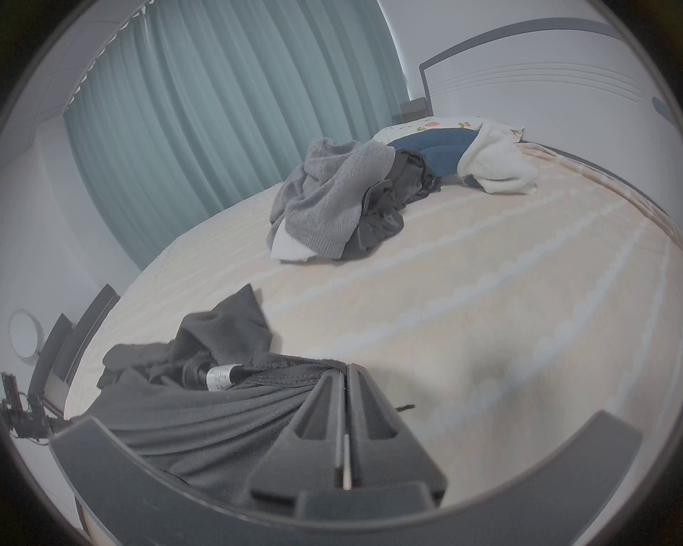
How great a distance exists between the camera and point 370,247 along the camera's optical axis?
0.222 meters

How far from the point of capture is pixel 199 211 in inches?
53.14

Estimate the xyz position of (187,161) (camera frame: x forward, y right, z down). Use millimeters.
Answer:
(1070, -1239, -901)

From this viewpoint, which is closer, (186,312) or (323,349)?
(323,349)

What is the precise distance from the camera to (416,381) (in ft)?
0.354

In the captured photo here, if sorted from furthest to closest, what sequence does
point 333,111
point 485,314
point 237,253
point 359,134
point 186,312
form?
point 359,134
point 333,111
point 237,253
point 186,312
point 485,314

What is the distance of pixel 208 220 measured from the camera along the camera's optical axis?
3.506 feet

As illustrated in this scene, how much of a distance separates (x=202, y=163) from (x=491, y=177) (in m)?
1.763

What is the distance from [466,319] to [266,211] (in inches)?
23.81

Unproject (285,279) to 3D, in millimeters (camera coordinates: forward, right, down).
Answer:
(240, -74, 8)

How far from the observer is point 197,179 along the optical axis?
1.178 m

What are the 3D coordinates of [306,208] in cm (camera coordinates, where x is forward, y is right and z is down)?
(20.8, -4.1, -7.6)

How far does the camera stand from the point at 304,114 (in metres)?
1.025

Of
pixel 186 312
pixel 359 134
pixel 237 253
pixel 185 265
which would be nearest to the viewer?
pixel 186 312

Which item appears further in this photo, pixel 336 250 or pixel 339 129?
pixel 339 129

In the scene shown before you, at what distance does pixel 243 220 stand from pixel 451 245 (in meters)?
0.640

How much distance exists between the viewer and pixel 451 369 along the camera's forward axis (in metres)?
0.105

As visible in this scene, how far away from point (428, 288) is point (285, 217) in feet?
0.596

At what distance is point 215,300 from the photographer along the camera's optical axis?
25.7cm

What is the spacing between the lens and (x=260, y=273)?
270 millimetres

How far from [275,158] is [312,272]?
1.366 meters

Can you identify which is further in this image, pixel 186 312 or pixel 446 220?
pixel 186 312
